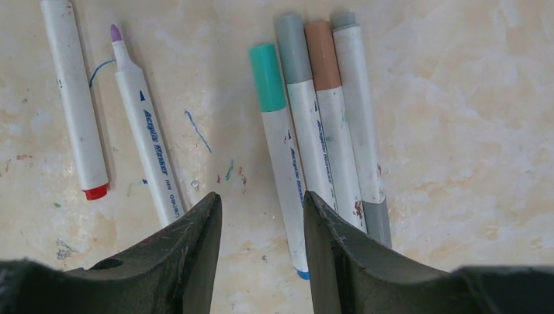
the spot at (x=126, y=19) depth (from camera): 15.3cm
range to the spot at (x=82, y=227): 17.7cm
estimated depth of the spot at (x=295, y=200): 17.8cm
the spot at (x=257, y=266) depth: 18.8cm
